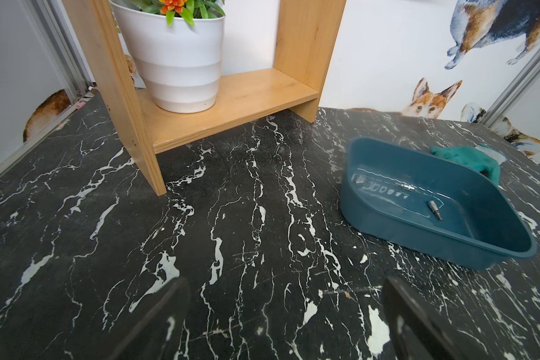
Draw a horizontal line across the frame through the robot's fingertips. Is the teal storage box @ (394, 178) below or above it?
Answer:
above
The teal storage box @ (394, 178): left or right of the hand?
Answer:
right
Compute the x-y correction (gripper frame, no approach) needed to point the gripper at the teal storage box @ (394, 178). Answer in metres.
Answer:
0.203 right, 0.098 down
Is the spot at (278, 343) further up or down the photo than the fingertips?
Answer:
down
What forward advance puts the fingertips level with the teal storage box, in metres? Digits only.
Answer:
0.278
